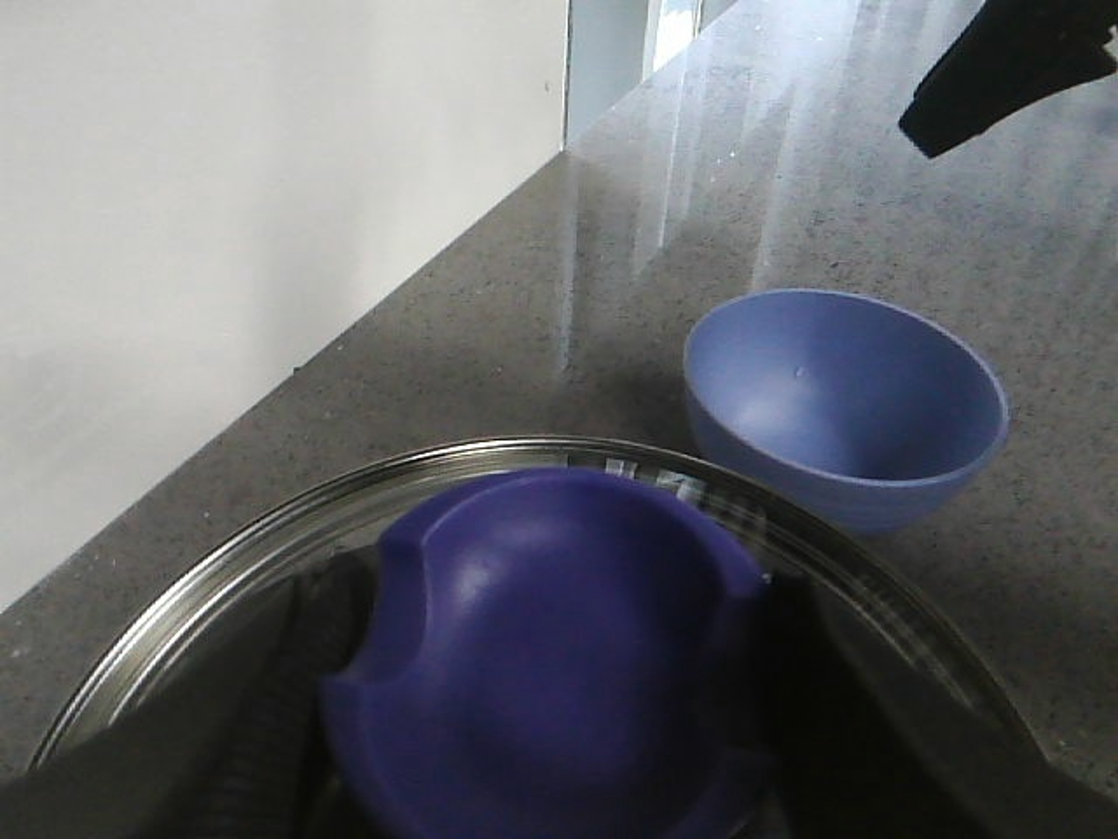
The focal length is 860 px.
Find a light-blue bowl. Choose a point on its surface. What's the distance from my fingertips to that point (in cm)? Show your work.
Where the fingertips would meet: at (557, 629), depth ≈ 11.6 cm
Light-blue bowl: at (835, 397), depth ≈ 47.0 cm
Ahead = object depth - fingertip depth = 47.0 - 11.6 = 35.4 cm
Right of the fingertips ≈ 15.0 cm
Down from the fingertips ≈ -2.6 cm
Distance = √(ahead² + right² + down²) = √(35.4² + 15.0² + (-2.6)²) = 38.5 cm
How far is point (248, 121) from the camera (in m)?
0.401
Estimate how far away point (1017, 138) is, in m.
0.803
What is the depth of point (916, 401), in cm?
44.6
